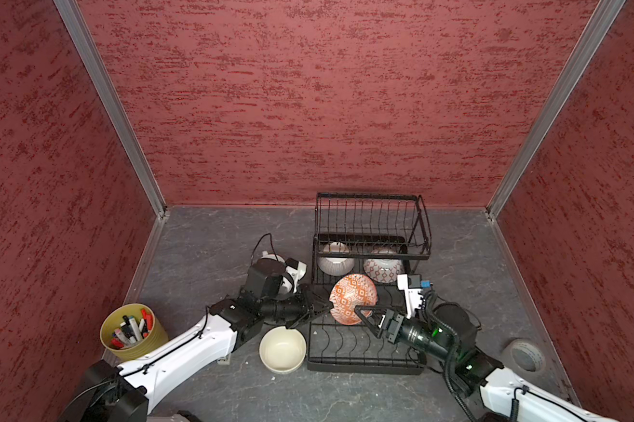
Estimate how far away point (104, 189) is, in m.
0.946
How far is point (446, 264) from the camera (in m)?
1.098
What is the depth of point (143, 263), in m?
1.144
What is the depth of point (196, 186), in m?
1.209
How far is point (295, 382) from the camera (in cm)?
85.5
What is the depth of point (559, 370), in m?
0.929
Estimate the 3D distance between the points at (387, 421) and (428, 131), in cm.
79.5
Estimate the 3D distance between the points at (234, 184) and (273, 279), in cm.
64.4
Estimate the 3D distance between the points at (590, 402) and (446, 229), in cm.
59.2
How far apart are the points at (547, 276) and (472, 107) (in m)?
0.527
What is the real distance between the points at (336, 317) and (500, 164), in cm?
79.2
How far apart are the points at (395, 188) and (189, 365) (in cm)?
91.0
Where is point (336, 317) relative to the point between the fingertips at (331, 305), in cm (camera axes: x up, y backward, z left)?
-2.4, 1.7, -1.0
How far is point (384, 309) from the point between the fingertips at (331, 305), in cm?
14.6
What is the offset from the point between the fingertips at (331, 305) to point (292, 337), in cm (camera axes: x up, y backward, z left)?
-10.2, -10.2, 9.4
